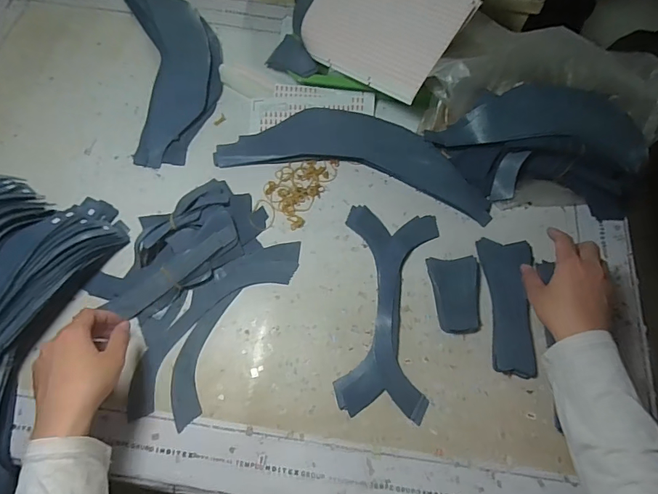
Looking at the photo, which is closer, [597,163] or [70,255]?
[70,255]

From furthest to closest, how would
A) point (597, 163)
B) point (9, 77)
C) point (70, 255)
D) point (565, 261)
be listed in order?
1. point (9, 77)
2. point (597, 163)
3. point (70, 255)
4. point (565, 261)

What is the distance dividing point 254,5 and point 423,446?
2.359 ft

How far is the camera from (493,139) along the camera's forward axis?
55.9 cm

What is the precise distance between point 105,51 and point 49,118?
0.143 metres

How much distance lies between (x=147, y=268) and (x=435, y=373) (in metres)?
0.359

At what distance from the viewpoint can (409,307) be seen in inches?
20.39

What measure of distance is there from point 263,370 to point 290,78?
41.6 cm

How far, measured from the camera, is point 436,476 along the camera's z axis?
44.4 centimetres

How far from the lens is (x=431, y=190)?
0.584m

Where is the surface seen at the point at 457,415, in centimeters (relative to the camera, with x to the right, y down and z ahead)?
(14.2, 18.6, 47.1)

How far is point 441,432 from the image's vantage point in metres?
0.462

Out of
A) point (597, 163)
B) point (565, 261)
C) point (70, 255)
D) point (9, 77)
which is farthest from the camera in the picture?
point (9, 77)

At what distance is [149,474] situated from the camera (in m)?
0.438

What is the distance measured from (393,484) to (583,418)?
0.641ft

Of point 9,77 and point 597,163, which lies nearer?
point 597,163

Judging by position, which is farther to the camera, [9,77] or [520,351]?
[9,77]

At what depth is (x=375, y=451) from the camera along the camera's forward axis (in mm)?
451

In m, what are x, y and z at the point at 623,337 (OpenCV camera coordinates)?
(0.353, 0.108, 0.511)

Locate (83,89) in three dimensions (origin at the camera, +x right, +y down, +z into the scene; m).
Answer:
(-0.365, -0.234, 0.635)

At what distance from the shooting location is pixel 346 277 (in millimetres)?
531

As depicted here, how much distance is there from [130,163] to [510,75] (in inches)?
20.46

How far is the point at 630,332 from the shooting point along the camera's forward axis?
50.7 centimetres
